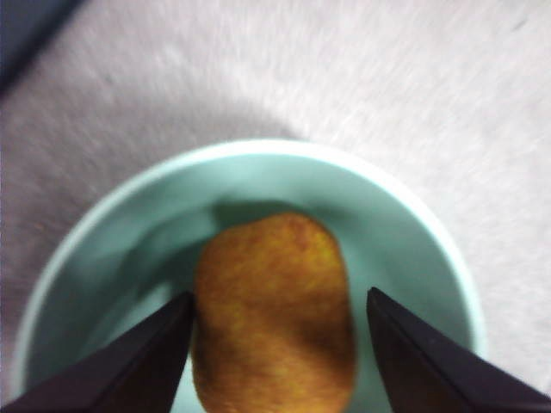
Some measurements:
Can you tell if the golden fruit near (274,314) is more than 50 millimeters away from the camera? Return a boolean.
True

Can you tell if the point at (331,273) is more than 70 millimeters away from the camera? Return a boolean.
True

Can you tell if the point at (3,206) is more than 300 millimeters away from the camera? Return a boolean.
False

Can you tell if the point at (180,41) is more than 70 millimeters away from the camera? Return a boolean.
True

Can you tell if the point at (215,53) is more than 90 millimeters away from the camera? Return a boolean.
True

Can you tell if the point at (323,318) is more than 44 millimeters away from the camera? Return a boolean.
True

